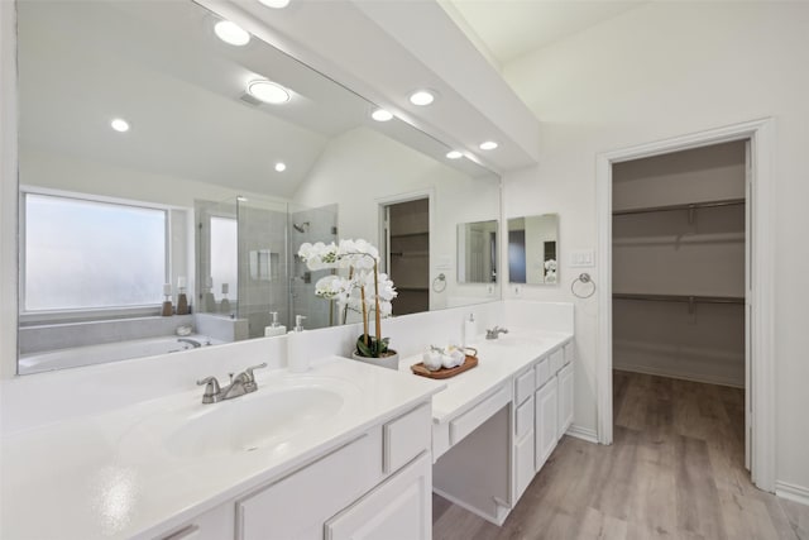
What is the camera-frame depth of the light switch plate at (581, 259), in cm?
242.4
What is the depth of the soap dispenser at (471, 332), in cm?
222.3
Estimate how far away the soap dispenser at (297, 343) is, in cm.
120.5
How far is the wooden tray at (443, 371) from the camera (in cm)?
153.7
